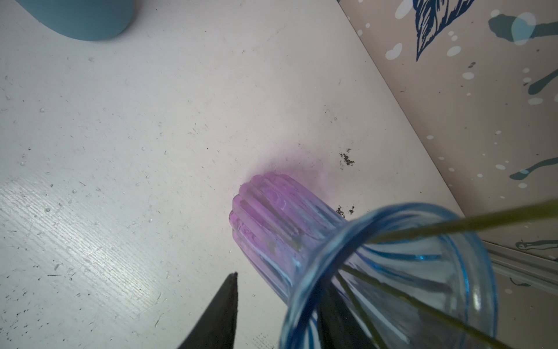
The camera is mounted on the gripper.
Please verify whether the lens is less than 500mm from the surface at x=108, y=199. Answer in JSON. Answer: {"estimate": true}
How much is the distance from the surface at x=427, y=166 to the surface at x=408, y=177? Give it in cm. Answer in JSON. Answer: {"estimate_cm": 5.0}
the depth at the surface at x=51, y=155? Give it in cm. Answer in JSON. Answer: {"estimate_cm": 20.9}
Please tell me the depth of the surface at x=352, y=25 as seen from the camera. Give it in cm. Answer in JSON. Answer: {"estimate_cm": 32.3}
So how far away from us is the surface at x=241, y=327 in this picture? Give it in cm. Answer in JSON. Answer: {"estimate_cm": 27.7}
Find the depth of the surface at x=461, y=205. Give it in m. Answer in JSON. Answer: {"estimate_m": 0.409}
